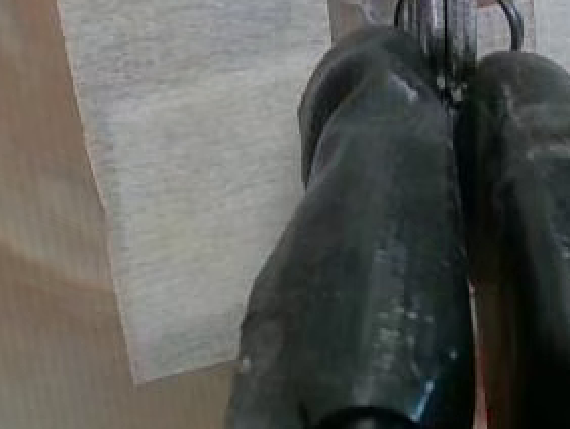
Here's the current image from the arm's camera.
Report the depth value at the point at (x=122, y=92).
A) 0.018 meters B) 0.059 meters C) 0.033 meters D) 0.106 meters
D
Tell me whether the point at (x=536, y=3) is closer to the camera than the point at (x=516, y=98).
A) No B) Yes
A
what is distance of the point at (x=9, y=367) to the camera
A) 0.116 meters B) 0.435 meters C) 0.225 meters D) 0.060 meters
A
Is the point at (x=205, y=92) nearer the camera than the point at (x=431, y=187) is?
A) Yes B) No
B
How far does the point at (x=536, y=3) sit from the point at (x=9, y=367)?
A) 0.059 meters B) 0.090 meters
B
Camera distance of the point at (x=391, y=27)?
A) 0.380 meters B) 0.059 meters C) 0.110 meters D) 0.204 meters
C
The point at (x=516, y=98) to the point at (x=431, y=187), how far?
A) 0.037 meters B) 0.026 meters
B
